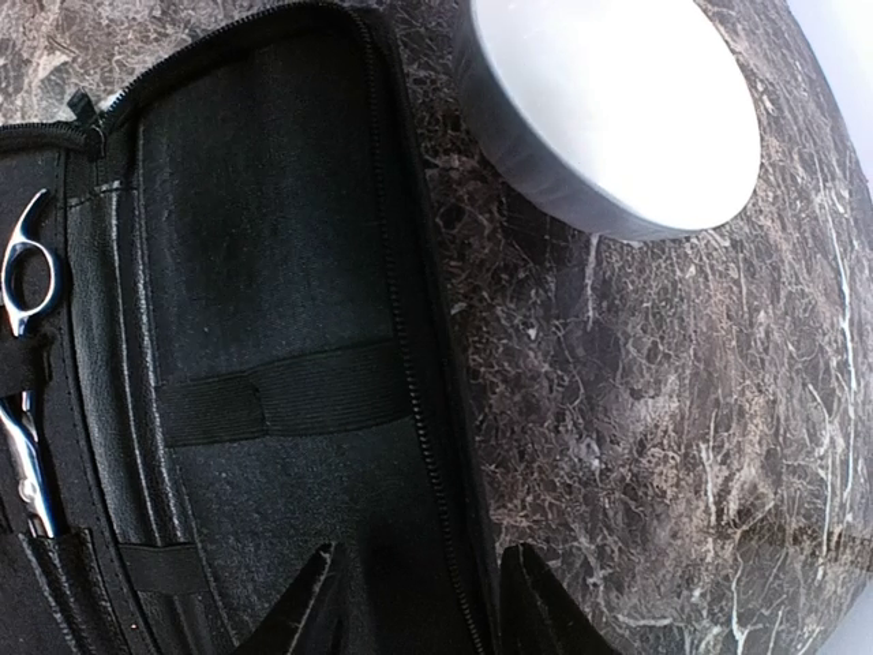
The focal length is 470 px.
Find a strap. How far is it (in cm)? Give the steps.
Location: (347, 389)
Edges: (276, 360), (289, 437)
Apparent size = √((289 - 276)² + (437 - 360)²) = 78 px
Real size ≈ 2.1 cm
Depth = focal length · real size / apparent size = 470 · 2.1 / 78 = 12.7 cm
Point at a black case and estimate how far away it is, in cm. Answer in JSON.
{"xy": [259, 449], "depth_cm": 12.2}
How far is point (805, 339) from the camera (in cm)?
22.8
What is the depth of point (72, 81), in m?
0.129
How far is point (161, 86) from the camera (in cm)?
12.3
